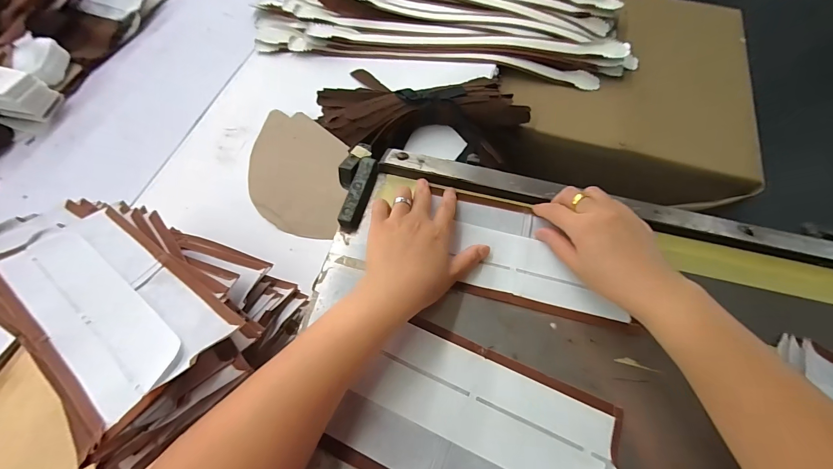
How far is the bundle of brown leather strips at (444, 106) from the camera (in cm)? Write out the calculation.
Edge pixels: (316, 100), (530, 119)
True span: about 34.4 cm
Apparent span = sqrt((530 - 316)^2 + (119 - 100)^2) = 215 px
Focal length: about 360 px
Depth = focal length * true span / apparent span = 360 * 34.4 / 215 = 57.6 cm
